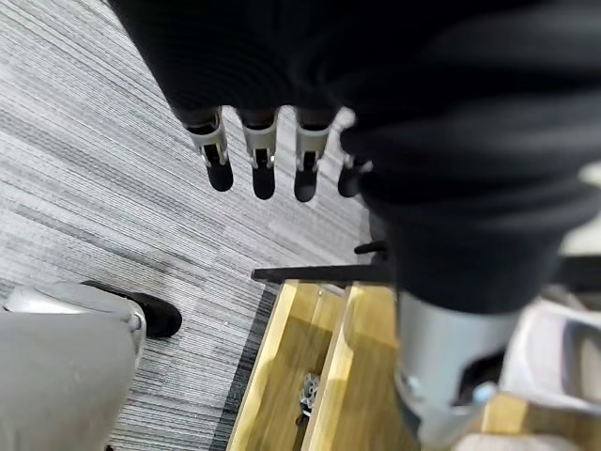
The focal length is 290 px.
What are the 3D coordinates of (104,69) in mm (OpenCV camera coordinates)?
(-358, -309, 515)

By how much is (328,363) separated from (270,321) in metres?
0.19

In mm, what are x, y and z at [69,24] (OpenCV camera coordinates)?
(-409, -377, 492)

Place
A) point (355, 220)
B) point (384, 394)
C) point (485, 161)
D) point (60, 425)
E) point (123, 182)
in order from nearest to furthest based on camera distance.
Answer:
point (485, 161), point (60, 425), point (384, 394), point (123, 182), point (355, 220)

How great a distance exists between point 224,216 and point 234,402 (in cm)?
37.9

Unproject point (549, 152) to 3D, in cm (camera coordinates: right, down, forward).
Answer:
(3.6, -1.3, 4.3)

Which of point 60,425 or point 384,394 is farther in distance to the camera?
point 384,394

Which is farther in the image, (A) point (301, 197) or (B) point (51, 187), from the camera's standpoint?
(B) point (51, 187)

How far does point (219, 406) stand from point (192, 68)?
63.9cm

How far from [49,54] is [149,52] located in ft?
2.06

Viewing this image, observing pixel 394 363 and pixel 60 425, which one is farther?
pixel 394 363

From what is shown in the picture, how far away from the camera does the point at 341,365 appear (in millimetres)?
388

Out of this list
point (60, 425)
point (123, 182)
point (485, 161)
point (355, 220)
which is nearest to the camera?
point (485, 161)

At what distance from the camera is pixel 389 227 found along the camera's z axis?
0.198ft

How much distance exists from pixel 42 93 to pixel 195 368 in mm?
538

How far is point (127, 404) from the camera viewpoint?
1.630 feet

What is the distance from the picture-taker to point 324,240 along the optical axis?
74.9cm

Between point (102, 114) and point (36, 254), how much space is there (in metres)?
0.26

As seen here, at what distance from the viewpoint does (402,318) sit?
0.222ft

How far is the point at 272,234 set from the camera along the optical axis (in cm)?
67.1

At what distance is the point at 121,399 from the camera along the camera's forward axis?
0.21 m

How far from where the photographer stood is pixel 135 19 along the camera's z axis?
0.06 metres

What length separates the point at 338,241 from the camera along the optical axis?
774 mm
